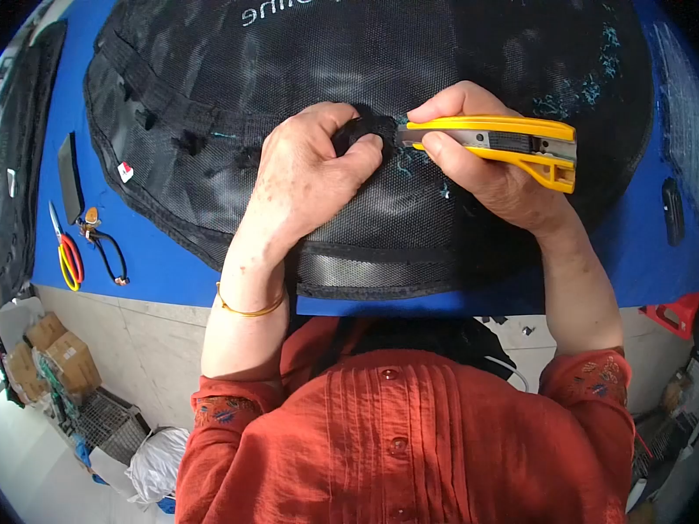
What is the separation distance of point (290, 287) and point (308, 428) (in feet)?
0.481

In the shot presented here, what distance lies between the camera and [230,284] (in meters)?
0.203

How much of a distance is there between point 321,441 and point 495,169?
22.1 centimetres

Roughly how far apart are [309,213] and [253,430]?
6.91 inches

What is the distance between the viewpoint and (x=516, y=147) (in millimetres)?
123

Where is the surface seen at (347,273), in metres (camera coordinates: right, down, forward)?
(-0.002, 0.011, 0.255)

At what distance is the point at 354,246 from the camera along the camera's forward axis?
242 millimetres

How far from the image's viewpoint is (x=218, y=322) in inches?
9.19

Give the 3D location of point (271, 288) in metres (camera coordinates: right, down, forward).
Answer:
(-0.069, 0.023, 0.230)

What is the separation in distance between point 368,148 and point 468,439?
22.5 cm

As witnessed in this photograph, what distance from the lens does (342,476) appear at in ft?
0.463

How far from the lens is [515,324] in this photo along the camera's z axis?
1.012 m

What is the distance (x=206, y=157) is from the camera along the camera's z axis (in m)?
0.217

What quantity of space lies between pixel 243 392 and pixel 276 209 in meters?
0.191

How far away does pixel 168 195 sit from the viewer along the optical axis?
225mm

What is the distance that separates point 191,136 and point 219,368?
0.804 feet

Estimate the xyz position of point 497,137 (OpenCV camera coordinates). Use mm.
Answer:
(88, -75, 129)

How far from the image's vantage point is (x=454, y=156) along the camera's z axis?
0.155m
